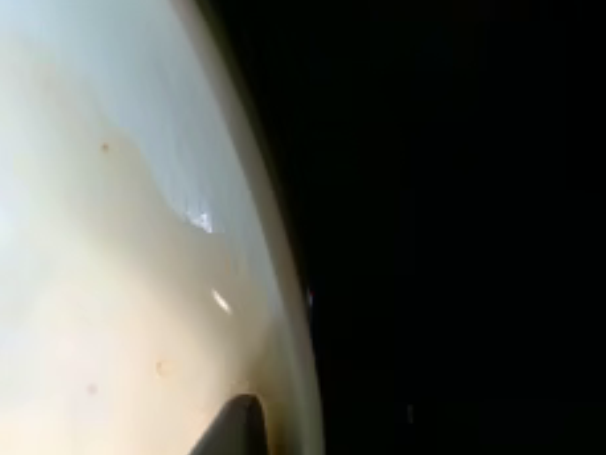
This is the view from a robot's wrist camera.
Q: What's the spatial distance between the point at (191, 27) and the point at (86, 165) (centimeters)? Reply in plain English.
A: Around 2.2 centimetres, point to point.
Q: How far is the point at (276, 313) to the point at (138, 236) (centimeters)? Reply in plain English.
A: Approximately 1.8 centimetres.
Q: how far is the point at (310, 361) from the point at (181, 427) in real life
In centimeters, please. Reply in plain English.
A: Straight line: 2.2 centimetres.
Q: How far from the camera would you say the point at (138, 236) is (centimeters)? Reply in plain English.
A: It's about 10.0 centimetres away.
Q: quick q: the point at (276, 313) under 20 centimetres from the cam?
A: Yes
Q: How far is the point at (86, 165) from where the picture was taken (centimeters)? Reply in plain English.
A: Roughly 9.9 centimetres from the viewpoint.
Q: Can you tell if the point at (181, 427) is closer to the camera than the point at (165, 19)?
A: No
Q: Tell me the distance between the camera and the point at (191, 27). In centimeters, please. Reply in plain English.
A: I'd estimate 8.7 centimetres.
